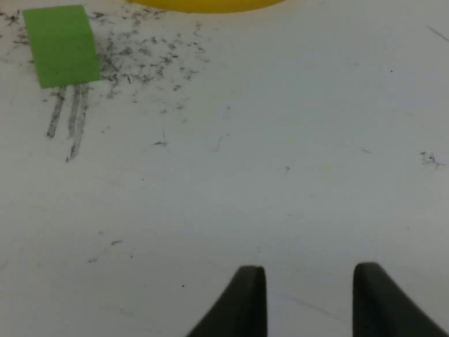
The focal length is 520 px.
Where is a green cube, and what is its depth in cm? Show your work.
Pixel: (57, 25)
Endpoints: (55, 7), (69, 84)
Apparent size = sqrt((69 - 55)^2 + (84 - 7)^2) = 78 px
Physical size: about 3.9 cm
Depth = focal length * physical size / apparent size = 520 * 3.9 / 78 = 26.0 cm
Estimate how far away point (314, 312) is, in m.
0.198
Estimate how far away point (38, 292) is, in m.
0.189
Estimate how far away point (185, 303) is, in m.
0.193
